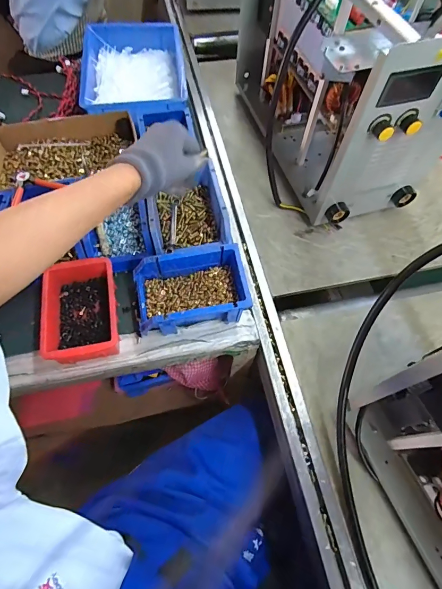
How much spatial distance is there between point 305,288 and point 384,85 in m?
0.307

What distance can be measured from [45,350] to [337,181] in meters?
0.492

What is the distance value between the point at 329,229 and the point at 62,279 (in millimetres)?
476

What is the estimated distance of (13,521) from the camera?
202mm

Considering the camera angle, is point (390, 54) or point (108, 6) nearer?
point (390, 54)

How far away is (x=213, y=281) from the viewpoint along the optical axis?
0.517m

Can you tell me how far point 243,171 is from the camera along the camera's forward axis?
0.707 meters

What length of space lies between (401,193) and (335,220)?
135mm

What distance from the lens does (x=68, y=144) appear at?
2.139 ft

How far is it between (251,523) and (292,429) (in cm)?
18.7

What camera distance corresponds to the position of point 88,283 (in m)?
0.530

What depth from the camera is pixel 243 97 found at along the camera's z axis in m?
0.798

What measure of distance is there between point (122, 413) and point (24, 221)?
0.686 metres

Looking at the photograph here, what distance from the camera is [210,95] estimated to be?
0.808 metres

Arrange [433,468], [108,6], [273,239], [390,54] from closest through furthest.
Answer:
[390,54], [433,468], [273,239], [108,6]

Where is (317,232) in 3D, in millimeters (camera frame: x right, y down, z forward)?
(184, -119, 635)

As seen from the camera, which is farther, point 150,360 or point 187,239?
point 187,239

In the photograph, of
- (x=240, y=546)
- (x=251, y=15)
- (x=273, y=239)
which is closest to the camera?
(x=240, y=546)

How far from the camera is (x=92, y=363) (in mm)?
474

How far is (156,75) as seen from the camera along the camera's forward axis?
0.748 metres

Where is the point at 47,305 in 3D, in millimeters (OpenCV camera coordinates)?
(-242, 16, 464)

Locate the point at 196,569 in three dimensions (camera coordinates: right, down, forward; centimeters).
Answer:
(-3.2, 36.7, 44.4)
